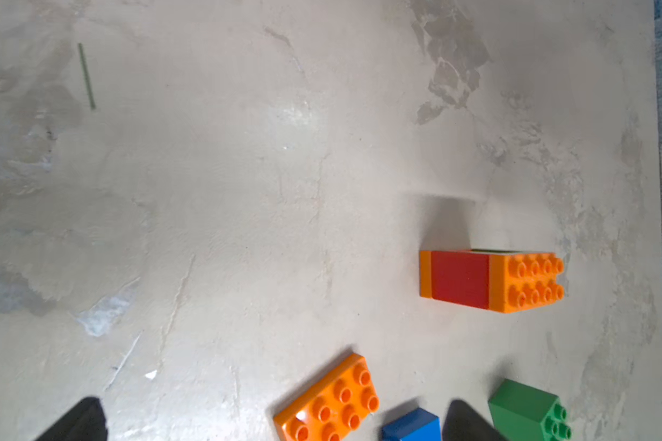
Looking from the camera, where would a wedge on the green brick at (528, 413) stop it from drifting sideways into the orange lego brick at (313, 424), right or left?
left
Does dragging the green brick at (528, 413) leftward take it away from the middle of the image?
no
